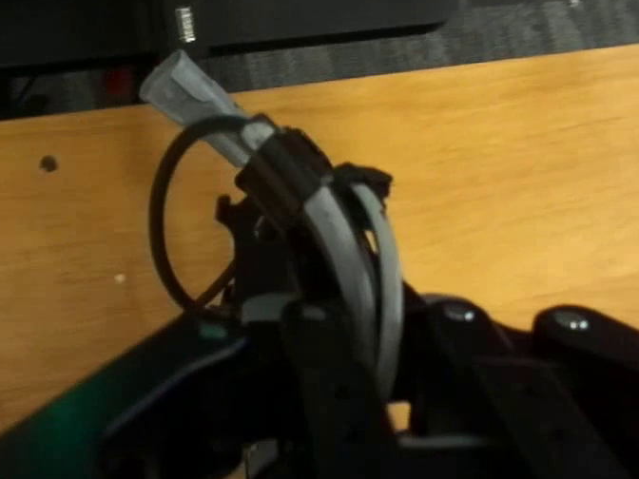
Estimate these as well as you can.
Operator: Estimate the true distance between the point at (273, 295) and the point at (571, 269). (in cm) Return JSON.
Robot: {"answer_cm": 30.6}
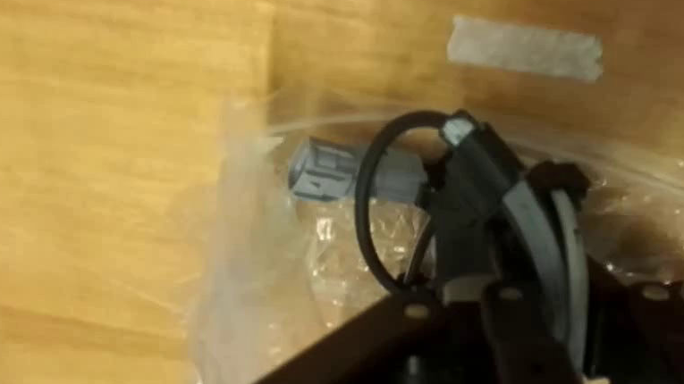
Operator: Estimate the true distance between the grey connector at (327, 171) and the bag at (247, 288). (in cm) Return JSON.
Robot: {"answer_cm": 6.8}
